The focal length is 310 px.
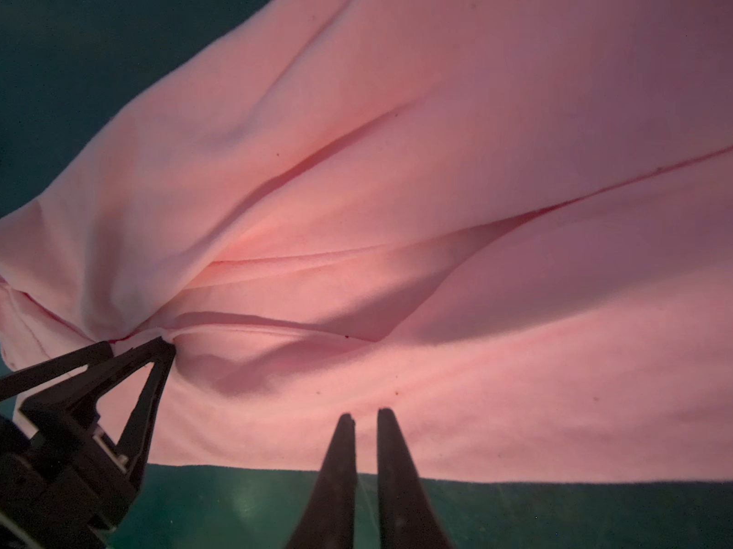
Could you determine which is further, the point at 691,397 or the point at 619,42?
the point at 691,397

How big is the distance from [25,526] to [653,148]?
242 mm

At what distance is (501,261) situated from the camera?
0.12 m

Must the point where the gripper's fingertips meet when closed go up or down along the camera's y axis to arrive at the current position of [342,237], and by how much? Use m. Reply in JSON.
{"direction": "up", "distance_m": 0.062}

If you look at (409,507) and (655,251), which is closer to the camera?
(409,507)

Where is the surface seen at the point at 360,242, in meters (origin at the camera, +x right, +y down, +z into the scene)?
(-0.003, -0.013, 0.132)

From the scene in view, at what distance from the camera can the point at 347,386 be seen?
0.16 meters

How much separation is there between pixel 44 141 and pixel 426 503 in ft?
0.92

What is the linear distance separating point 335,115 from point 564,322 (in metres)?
0.11

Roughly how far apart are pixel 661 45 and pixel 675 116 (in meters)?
0.02

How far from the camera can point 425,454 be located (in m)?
0.16

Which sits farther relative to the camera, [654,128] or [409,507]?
[654,128]

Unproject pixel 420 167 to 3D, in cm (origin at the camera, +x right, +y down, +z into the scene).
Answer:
(2.0, -3.7, 11.3)

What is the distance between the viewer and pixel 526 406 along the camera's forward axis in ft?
0.43

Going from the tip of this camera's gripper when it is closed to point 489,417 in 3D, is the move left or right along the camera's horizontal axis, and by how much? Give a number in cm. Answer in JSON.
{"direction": "right", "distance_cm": 5.7}

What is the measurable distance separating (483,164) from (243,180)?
0.10m

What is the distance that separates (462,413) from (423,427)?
21mm

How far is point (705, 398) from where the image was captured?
0.11 m

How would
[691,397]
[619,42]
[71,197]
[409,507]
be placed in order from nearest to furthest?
[409,507]
[619,42]
[691,397]
[71,197]

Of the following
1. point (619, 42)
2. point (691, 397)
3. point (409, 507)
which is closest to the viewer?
point (409, 507)

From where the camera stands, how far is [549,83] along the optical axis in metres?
0.09

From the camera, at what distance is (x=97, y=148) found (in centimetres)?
17.1

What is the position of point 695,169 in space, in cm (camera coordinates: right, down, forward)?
(9.3, -2.8, 8.9)

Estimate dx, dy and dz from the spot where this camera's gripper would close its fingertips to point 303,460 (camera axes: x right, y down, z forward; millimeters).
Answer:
(-35, 60, 95)

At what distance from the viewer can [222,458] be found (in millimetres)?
223

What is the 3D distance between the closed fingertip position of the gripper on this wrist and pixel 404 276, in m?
0.06

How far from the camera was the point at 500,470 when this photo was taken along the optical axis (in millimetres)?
144
